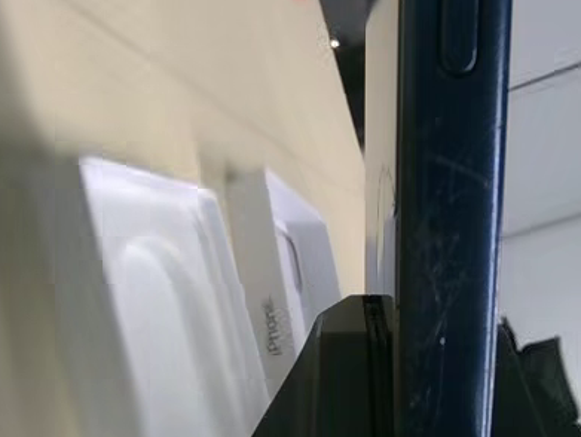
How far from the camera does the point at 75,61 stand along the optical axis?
0.239m

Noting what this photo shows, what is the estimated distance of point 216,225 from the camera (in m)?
0.278

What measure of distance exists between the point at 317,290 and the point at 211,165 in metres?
0.116

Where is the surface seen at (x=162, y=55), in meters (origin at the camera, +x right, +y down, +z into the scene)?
(-0.065, -0.084, 0.314)

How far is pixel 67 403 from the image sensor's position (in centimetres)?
17.1

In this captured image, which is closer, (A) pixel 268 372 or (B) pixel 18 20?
(B) pixel 18 20

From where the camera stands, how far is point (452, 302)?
0.185 feet

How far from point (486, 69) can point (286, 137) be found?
1.359 feet

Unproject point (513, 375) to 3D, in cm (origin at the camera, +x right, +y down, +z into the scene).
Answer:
(2.8, 2.0, 7.0)

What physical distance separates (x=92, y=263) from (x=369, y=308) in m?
0.124

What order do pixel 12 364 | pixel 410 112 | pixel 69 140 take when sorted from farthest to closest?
pixel 69 140 > pixel 12 364 > pixel 410 112

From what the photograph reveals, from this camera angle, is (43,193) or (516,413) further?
(43,193)

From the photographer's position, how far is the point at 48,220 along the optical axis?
189 millimetres

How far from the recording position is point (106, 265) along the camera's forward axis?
7.17 inches

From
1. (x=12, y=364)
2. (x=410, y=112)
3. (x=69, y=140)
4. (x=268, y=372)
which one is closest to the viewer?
(x=410, y=112)

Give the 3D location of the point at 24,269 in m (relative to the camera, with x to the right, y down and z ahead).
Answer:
(-0.077, 0.015, 0.176)

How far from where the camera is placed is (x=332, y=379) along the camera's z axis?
2.69 inches

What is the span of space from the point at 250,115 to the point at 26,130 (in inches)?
8.71

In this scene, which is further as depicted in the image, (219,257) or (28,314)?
(219,257)

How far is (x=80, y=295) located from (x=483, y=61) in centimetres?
16.0

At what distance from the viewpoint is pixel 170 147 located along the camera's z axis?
11.28 inches

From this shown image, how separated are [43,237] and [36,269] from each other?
12 mm

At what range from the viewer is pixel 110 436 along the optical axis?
0.178 metres
